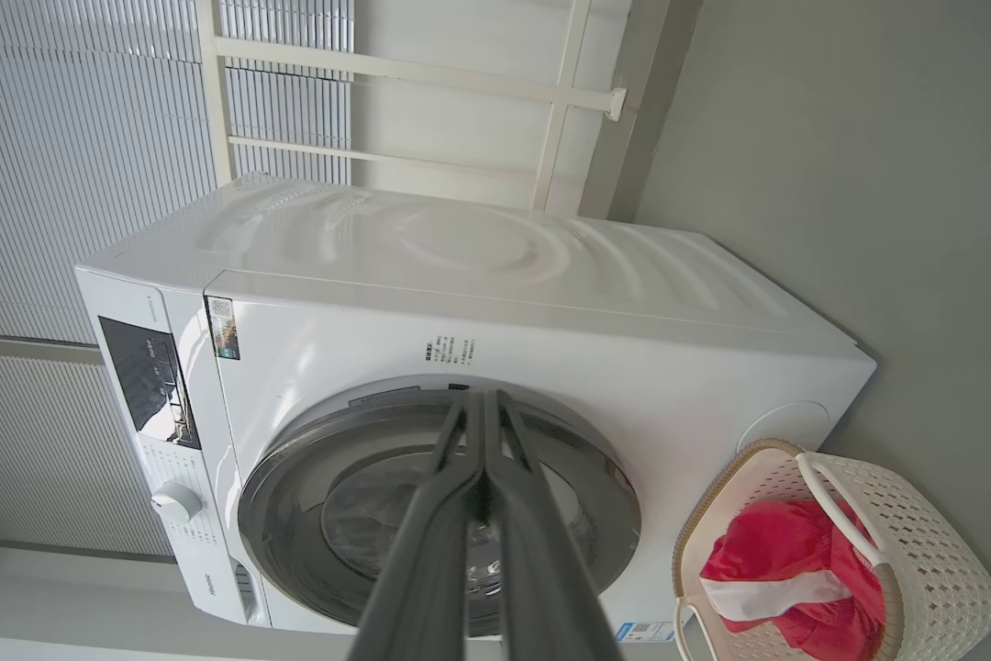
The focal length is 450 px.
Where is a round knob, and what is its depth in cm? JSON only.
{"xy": [173, 498], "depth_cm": 51.8}
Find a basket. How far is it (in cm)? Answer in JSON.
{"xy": [932, 575], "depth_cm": 34.4}
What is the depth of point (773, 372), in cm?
46.1
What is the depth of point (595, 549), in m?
0.535
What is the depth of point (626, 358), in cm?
44.7
